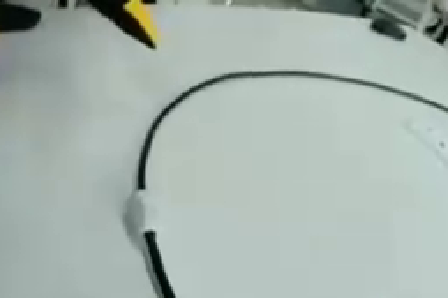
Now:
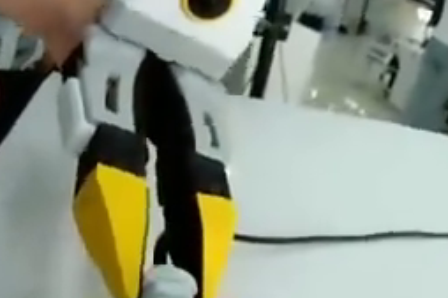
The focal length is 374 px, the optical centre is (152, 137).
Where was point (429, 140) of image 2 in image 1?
[323, 20]
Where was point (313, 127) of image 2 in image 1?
[200, 20]
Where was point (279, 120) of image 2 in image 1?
[167, 17]
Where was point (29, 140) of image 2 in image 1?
out of view
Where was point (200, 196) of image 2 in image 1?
moved
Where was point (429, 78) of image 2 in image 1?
out of view
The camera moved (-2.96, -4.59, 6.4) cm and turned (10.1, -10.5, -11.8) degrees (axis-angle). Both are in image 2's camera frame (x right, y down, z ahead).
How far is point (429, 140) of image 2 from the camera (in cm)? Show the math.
Match in image 1: (323, 20)
Lens distortion: too large to triangulate
Depth: about 64.8 cm
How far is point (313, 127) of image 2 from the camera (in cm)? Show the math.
Match in image 1: (200, 20)
Lens distortion: too large to triangulate
Depth: about 57.1 cm
